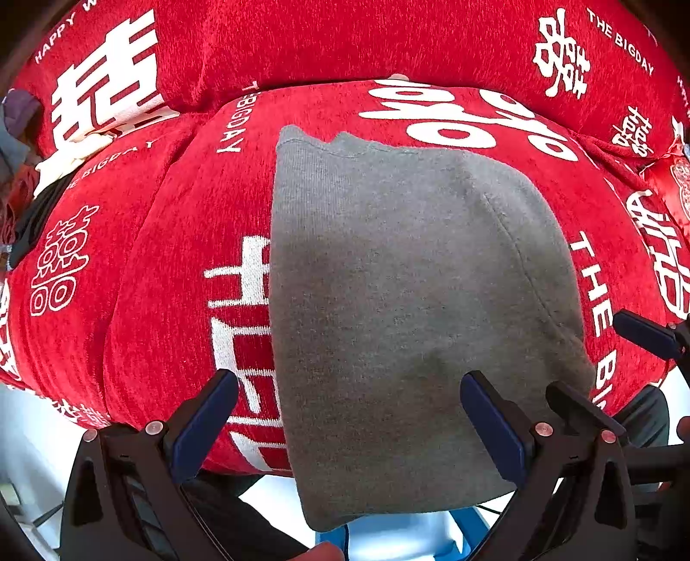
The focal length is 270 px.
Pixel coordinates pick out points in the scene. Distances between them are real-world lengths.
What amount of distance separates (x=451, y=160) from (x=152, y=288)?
10.71 inches

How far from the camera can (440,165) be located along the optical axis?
0.177 metres

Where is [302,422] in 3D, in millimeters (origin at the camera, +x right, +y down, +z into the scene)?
(-22, 63, 120)

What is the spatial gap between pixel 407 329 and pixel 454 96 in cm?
40.5

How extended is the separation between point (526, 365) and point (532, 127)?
0.407 m

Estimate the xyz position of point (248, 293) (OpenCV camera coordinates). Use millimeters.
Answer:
(-69, 0, 179)

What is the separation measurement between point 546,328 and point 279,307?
6.09 inches

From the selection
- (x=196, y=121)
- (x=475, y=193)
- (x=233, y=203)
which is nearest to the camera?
(x=475, y=193)

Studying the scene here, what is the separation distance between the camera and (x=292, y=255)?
0.470 feet

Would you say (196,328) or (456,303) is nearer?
(456,303)

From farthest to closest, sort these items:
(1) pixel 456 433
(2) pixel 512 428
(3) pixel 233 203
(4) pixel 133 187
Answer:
(4) pixel 133 187
(3) pixel 233 203
(1) pixel 456 433
(2) pixel 512 428

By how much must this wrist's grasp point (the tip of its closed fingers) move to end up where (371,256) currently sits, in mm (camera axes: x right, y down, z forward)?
(14, -55, 14)

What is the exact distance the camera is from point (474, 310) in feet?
0.438

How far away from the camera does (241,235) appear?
196 mm

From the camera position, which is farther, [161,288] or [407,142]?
[407,142]

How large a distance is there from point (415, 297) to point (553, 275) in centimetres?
10.1

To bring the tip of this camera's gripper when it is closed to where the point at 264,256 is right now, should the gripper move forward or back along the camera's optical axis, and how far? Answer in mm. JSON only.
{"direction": "forward", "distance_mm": 57}

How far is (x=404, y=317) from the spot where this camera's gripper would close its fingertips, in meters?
0.037

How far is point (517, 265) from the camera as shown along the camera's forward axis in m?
0.140

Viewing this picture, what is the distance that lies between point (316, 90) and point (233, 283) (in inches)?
13.24

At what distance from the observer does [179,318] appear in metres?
0.178

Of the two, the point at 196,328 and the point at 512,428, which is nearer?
the point at 512,428

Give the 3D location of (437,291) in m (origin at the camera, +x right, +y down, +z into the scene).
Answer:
(0.048, -0.001, 0.137)

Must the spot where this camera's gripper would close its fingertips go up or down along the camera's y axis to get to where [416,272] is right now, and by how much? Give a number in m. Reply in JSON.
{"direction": "up", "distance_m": 0.046}

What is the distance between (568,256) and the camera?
5.61 inches

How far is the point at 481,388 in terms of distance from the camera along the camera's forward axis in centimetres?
8.9

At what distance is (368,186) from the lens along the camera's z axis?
0.169 m
